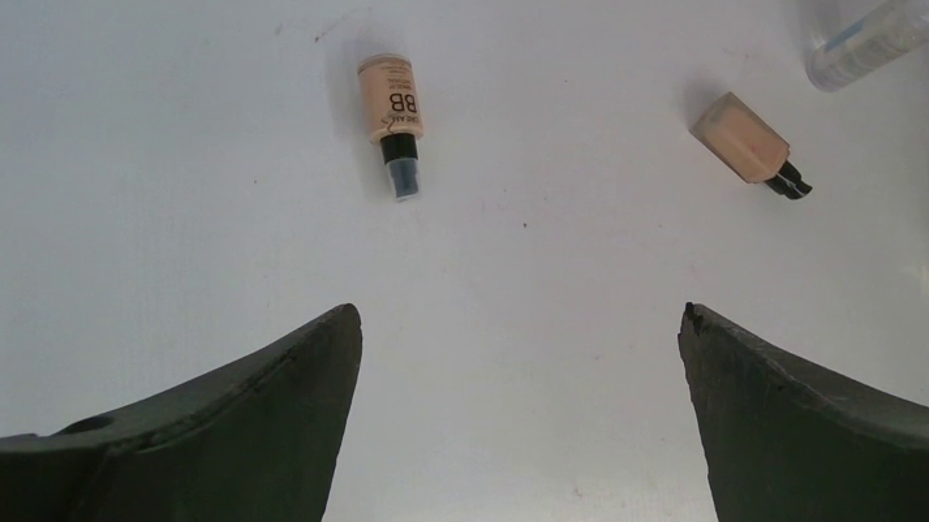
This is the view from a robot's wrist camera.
(1) The bottle at <911, 16> — depth?
Solution: About 38.9 cm
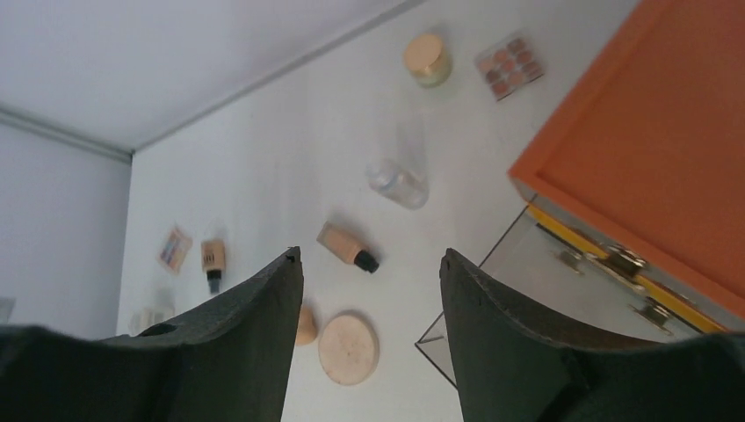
(2) The palette at <508, 63> — depth?
Solution: About 48.4 cm
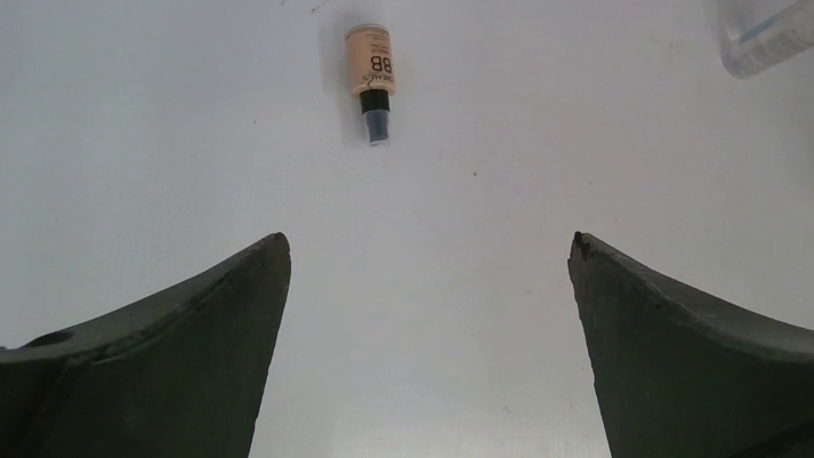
(3) The bottle at <810, 23> — depth?
Solution: About 40.3 cm
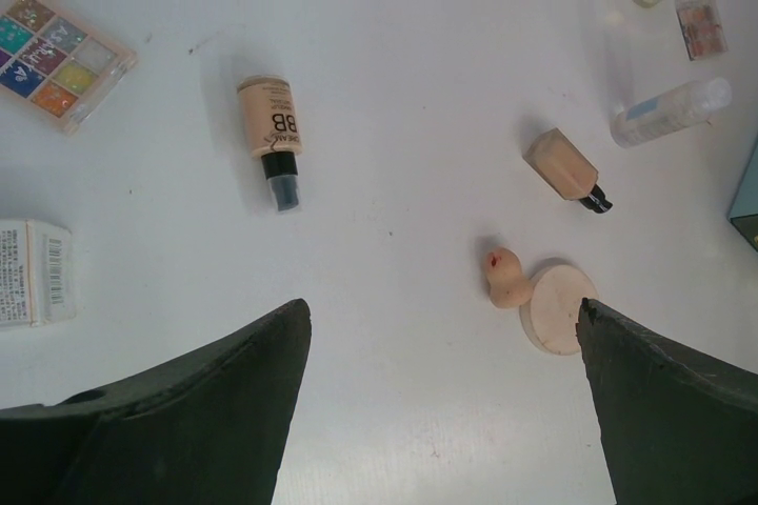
(4) The colourful palette at <65, 63> — depth?
Solution: About 28.8 cm
